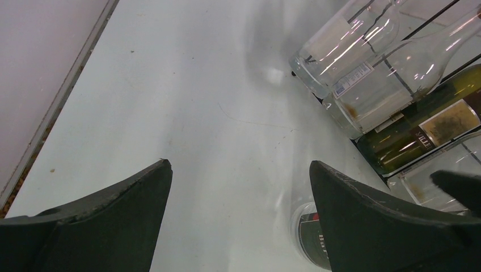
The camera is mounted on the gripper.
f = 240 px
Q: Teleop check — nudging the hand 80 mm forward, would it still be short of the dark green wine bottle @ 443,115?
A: Yes
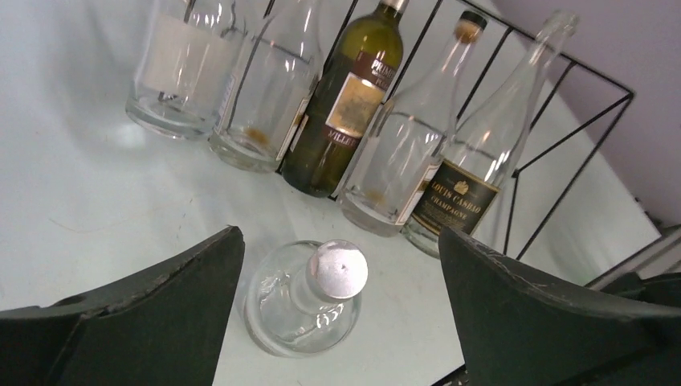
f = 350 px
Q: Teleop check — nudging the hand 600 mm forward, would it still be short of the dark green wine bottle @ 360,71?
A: No
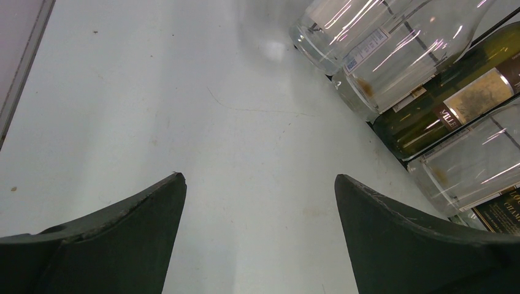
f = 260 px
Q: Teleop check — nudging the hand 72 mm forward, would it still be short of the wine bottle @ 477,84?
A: Yes
